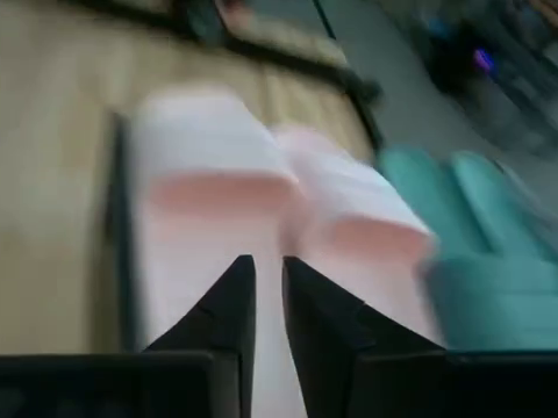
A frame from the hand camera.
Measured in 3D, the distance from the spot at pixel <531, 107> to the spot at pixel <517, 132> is 0.22 meters.
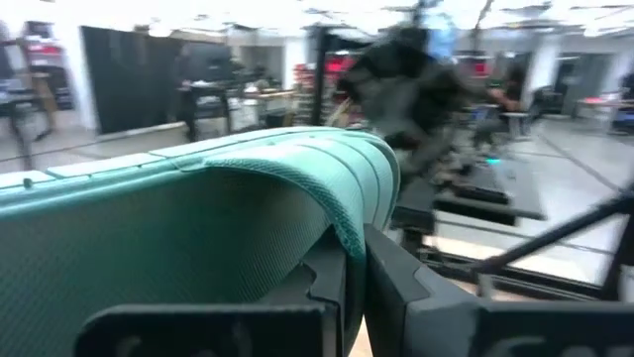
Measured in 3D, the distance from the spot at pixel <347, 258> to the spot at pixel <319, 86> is 1.01 meters.
